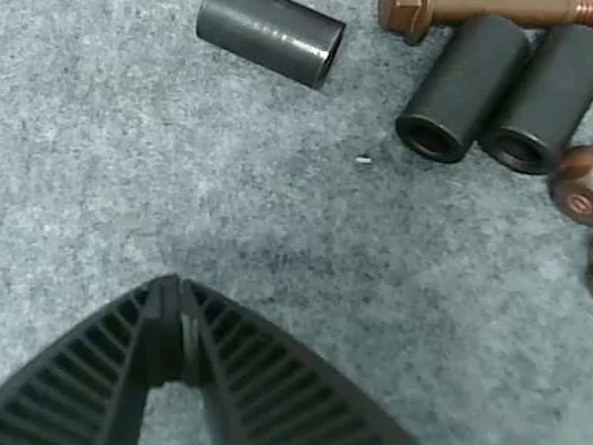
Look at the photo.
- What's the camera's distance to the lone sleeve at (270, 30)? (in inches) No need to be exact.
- The lone sleeve at (270, 30) sits about 6 in away.
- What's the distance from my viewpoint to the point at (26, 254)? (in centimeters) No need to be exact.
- It's about 16 cm away.
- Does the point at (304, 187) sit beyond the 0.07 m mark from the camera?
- Yes.
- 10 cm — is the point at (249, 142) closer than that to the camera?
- No.
